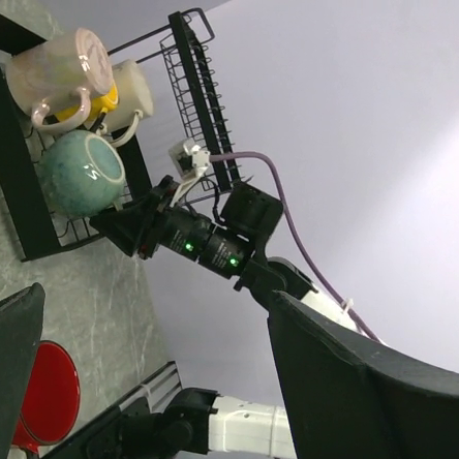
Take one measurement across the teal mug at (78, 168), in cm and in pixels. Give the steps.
Real size ≈ 10.2 cm
Opposite edges: (64, 134), (97, 212)
Size in the image = √((97 − 64)² + (212 − 134)²) = 85 px
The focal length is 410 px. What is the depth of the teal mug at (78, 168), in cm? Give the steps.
Depth = focal length × real size ÷ size in the image = 410 × 10.2 ÷ 85 = 49.2 cm
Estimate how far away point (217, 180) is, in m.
0.594
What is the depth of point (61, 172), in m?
0.474
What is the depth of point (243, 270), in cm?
48.6
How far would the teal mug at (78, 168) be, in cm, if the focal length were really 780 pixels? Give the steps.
Depth = focal length × real size ÷ size in the image = 780 × 10.2 ÷ 85 = 93.6 cm
